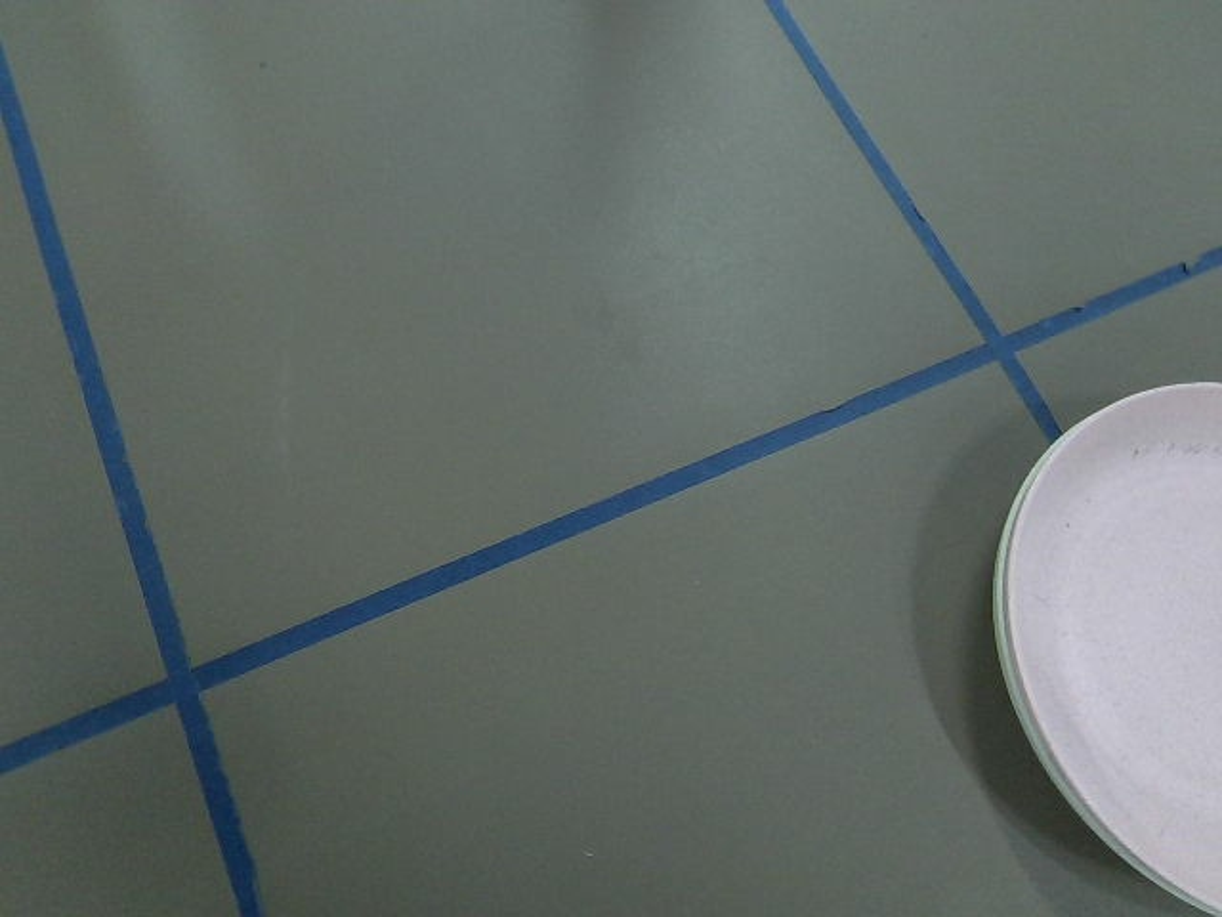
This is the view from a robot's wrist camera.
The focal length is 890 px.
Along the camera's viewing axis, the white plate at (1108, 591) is 39.3 centimetres out.
